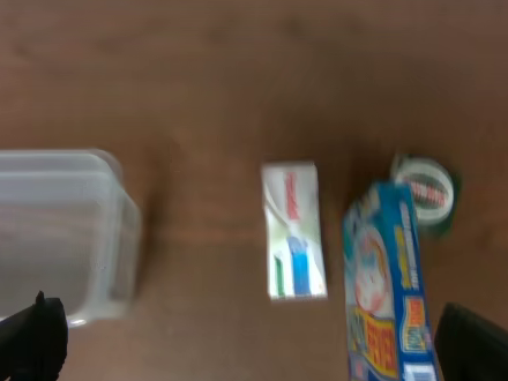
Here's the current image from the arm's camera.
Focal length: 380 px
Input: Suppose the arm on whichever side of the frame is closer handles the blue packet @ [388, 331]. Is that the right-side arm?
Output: yes
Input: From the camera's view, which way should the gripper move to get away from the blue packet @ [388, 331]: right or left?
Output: left
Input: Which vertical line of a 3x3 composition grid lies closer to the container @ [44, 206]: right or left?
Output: left
